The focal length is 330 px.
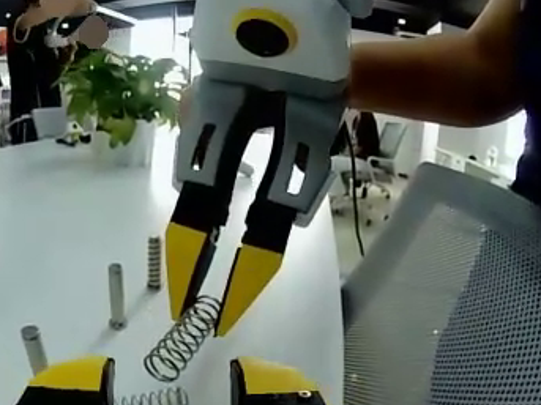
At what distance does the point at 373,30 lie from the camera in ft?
15.467

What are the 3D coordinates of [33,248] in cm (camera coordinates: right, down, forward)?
(-29.6, 6.0, 34.3)

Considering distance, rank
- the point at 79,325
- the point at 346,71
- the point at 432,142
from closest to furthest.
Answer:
the point at 346,71 < the point at 79,325 < the point at 432,142

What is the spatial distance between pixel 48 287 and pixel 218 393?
0.209 metres

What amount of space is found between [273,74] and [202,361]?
20.6 centimetres

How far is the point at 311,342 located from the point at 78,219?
393mm

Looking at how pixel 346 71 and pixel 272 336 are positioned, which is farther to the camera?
pixel 272 336

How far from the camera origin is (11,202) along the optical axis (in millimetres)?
482

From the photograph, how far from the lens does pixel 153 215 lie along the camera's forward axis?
521 millimetres

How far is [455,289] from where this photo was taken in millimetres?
245

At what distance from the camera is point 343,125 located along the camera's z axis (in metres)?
0.173

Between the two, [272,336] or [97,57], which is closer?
[272,336]

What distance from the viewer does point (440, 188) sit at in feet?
1.007

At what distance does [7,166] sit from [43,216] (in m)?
0.510

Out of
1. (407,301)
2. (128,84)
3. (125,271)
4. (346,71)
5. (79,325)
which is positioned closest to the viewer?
(346,71)

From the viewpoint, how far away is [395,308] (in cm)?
28.9

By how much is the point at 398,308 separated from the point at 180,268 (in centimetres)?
22.3

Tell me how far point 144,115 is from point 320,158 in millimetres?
740

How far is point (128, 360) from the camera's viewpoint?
0.216 m

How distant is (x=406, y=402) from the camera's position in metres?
0.208

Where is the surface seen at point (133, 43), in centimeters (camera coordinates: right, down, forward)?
(-226.0, -284.8, 502.7)

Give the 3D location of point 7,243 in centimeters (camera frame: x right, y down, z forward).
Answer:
(-34.4, 5.6, 33.9)

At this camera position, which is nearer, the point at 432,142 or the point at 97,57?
the point at 97,57
